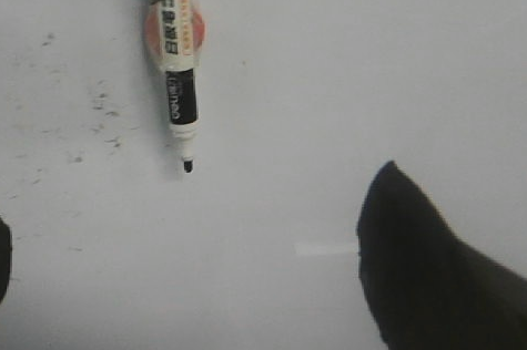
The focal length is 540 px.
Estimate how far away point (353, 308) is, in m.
0.341
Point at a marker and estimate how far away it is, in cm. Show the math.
Position in the image: (175, 23)
Opposite edges: (145, 31), (203, 29)
Size in the image = sqrt((203 - 145)**2 + (31 - 29)**2) = 58 px
True size ~ 2.8 cm
Depth = focal length * true size / size in the image = 540 * 2.8 / 58 = 26.1 cm
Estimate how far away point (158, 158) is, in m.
0.301
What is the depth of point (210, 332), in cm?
34.2
